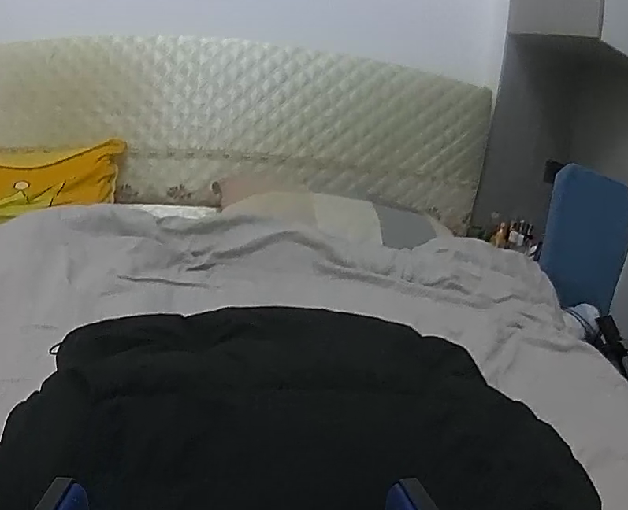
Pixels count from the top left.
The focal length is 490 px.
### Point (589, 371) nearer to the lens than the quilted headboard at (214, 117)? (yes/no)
yes

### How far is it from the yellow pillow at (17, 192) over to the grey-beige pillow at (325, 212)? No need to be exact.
819 mm

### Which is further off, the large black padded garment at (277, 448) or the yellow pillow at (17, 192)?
the yellow pillow

